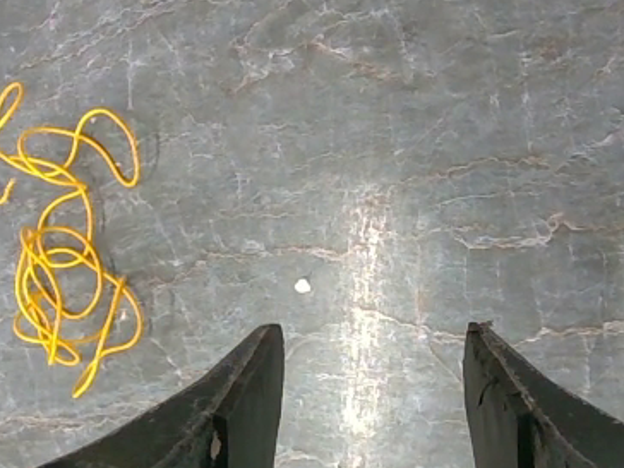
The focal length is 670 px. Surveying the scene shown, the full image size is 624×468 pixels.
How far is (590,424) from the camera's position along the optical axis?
0.284ft

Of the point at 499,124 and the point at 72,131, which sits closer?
the point at 499,124

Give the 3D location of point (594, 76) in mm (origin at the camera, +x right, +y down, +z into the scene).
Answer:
(105, -59, 241)

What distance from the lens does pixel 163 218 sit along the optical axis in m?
0.324

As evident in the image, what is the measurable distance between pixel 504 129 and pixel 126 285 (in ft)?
0.634

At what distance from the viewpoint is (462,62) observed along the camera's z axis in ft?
0.859

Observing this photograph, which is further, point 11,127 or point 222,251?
point 11,127

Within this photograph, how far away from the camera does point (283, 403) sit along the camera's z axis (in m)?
0.300

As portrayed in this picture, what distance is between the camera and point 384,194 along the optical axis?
0.277m

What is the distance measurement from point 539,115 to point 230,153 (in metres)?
0.135

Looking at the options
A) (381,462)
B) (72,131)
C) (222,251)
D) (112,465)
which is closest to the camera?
(112,465)

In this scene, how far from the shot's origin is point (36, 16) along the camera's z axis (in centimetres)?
35.1

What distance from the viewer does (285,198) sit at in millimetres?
296

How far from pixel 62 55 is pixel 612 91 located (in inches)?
10.16

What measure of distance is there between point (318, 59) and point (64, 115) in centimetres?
13.9

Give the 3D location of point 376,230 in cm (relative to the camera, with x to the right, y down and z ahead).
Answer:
(2.7, -0.1, 27.9)

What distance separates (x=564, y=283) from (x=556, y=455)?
184 mm

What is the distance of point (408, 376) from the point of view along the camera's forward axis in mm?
275

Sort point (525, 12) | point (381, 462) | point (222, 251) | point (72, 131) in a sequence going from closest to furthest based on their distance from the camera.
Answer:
point (525, 12) < point (381, 462) < point (222, 251) < point (72, 131)

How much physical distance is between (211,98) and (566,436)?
0.256 m

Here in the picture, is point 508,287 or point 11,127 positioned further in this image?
point 11,127

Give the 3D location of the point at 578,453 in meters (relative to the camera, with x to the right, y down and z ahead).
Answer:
(0.032, 0.026, 0.075)

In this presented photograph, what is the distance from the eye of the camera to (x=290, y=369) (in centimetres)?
29.8
